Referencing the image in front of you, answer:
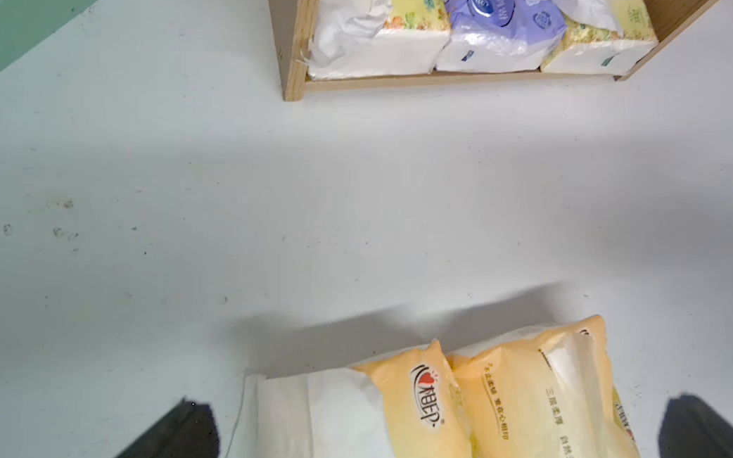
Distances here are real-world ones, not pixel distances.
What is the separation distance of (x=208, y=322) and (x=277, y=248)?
52 mm

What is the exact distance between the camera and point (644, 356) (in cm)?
34.2

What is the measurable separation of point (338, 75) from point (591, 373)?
0.23 metres

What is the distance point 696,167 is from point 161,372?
455 mm

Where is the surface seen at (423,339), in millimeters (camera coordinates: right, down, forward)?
(39, 64, 313)

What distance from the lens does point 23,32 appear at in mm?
299

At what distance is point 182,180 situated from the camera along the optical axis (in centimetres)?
31.1

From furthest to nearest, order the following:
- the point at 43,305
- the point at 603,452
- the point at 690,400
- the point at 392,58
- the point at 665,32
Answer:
1. the point at 665,32
2. the point at 392,58
3. the point at 43,305
4. the point at 603,452
5. the point at 690,400

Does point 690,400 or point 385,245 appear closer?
point 690,400

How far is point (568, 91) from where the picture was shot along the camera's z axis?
0.40m

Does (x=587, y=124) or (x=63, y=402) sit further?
(x=587, y=124)

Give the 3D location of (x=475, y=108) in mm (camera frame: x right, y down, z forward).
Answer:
(90, -93, 371)

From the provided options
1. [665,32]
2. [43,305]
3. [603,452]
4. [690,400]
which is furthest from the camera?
[665,32]

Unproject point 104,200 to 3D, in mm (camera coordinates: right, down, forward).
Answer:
(-146, -18, 299)

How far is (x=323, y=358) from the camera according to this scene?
299 mm

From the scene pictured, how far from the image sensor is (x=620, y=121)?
40.1 cm

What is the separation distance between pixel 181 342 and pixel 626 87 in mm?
415

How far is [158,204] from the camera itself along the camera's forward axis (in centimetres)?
30.4

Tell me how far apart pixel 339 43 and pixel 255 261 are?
132mm

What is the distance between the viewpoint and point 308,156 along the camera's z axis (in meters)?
0.33

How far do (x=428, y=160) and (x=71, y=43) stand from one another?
0.792ft

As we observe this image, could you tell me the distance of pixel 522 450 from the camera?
0.25 m

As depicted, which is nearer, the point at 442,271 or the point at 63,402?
the point at 63,402
